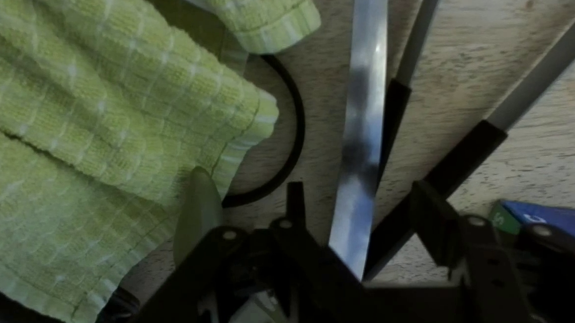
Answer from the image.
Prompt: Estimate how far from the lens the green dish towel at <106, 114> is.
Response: Approximately 5 inches

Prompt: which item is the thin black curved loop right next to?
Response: the yellow-green towel

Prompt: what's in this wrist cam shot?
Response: A crumpled yellow-green towel, long flat metal utensils with black parts, a black loop and a small blue and green box on a wood-grain surface, with dark gripper parts at the bottom edge.

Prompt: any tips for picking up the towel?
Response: Pinch a raised fold of the fabric and lift slowly so it doesn't drag the nearby items.

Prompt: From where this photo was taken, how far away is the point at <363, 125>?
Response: Approximately 6 inches

